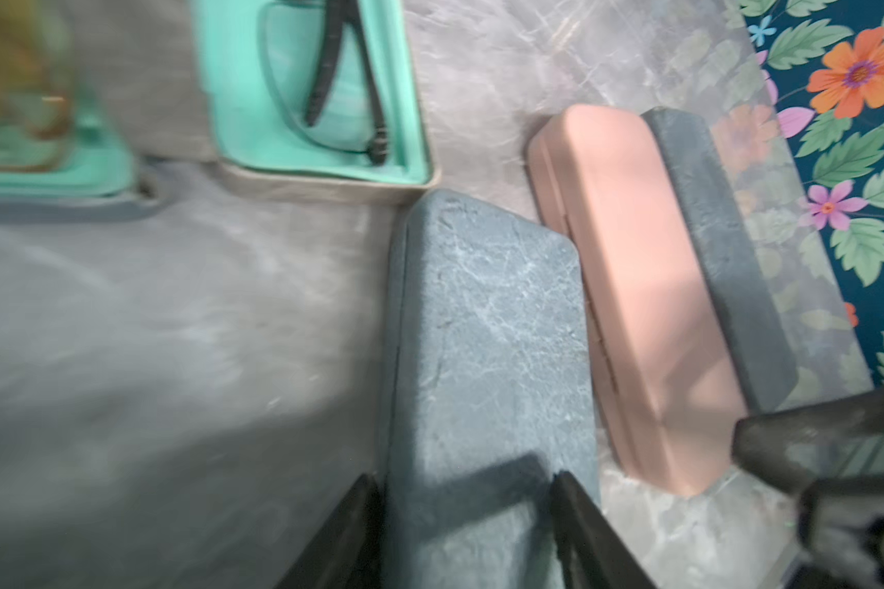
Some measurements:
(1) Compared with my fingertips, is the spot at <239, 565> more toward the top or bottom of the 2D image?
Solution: Bottom
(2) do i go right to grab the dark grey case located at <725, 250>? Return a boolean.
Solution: True
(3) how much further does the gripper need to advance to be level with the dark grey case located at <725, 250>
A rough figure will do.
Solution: About 11 cm
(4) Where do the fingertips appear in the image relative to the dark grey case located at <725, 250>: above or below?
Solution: Below
